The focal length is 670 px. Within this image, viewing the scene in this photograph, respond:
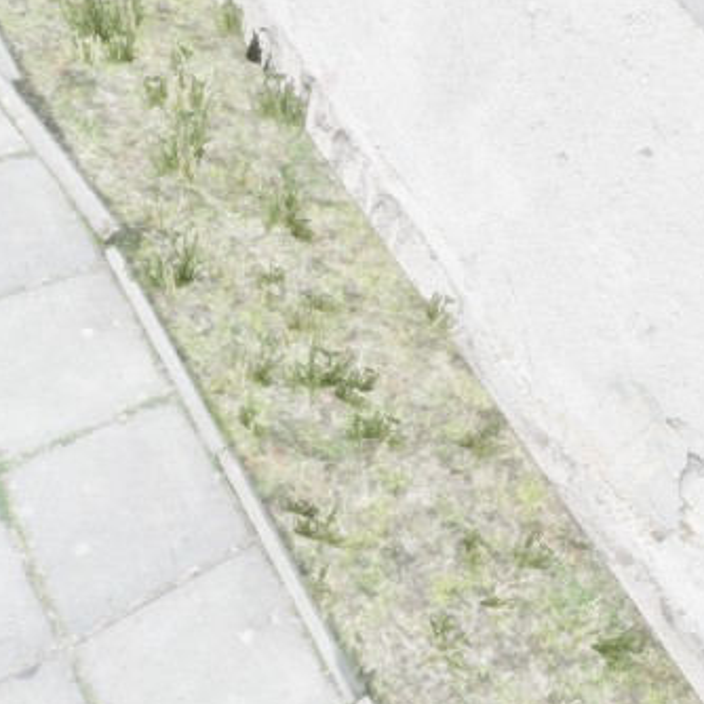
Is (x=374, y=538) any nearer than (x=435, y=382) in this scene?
Yes

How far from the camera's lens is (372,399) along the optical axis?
443 centimetres

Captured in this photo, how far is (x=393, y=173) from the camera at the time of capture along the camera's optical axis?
181 inches

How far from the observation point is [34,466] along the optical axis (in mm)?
3871

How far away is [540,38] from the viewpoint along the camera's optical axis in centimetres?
308

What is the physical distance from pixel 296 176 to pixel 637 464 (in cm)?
323

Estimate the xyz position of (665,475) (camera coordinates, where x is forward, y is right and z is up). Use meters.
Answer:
(3.43, 1.69, -0.66)

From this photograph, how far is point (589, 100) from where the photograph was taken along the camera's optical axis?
2964mm

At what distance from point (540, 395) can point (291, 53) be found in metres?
3.18

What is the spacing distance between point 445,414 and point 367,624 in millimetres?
1411

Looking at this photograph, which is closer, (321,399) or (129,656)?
(129,656)

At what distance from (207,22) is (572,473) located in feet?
15.3

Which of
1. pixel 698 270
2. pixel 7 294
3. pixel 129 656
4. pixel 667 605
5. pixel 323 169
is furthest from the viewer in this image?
pixel 323 169

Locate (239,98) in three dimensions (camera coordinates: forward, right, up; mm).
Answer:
(5471, -844, 2003)

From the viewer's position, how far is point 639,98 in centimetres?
273

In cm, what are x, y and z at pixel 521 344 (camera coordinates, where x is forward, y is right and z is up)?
(409, 107, 5)

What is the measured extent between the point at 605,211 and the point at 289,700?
2921mm

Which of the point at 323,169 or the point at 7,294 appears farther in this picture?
the point at 323,169

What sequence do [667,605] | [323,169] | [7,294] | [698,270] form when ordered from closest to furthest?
[698,270] < [667,605] < [7,294] < [323,169]

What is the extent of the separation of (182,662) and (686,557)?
8.88 ft

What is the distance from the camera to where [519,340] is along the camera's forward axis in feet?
13.4

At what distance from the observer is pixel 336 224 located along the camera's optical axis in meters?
5.06

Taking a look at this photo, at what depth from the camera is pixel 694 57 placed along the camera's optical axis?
2.45m
